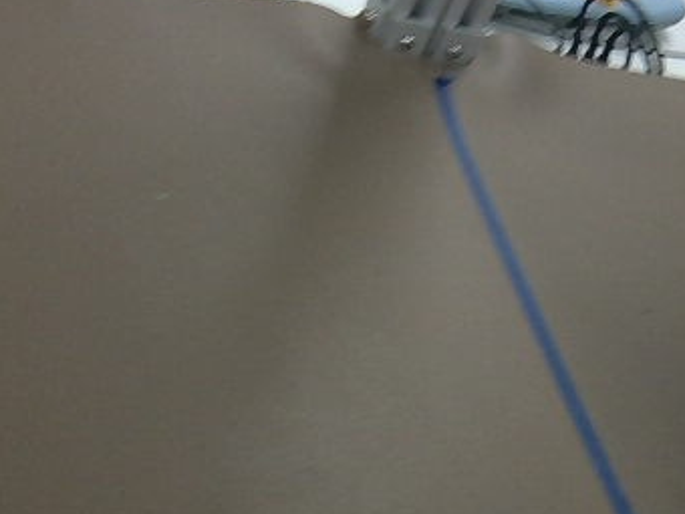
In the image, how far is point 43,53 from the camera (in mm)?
494

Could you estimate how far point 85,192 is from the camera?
43.8cm

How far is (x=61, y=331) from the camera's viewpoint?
381mm

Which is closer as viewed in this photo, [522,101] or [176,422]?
[176,422]

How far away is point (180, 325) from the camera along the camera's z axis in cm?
40.5

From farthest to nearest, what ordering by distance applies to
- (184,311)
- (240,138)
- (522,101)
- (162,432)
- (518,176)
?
(522,101)
(518,176)
(240,138)
(184,311)
(162,432)

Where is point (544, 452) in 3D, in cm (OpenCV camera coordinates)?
(9.5, 9.2, 43.0)

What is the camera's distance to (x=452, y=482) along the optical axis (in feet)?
1.30

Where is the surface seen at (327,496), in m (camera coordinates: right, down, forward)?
(-0.006, 0.095, 0.370)

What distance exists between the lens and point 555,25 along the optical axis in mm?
847

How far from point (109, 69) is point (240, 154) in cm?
8.0

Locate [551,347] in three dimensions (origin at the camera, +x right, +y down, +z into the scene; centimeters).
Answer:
(10.9, 4.8, 48.2)

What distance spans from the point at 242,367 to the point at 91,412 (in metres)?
0.07

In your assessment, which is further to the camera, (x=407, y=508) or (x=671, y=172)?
(x=671, y=172)

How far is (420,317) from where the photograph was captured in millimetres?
462

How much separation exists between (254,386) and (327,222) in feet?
0.39

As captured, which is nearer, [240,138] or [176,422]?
[176,422]

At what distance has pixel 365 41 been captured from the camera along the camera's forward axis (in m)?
0.61

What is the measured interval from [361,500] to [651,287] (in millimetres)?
269

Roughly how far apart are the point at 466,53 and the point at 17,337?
34.0 cm

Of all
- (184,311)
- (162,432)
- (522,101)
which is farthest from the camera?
(522,101)

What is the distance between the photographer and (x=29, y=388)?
0.36 metres

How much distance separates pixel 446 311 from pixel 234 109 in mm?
160
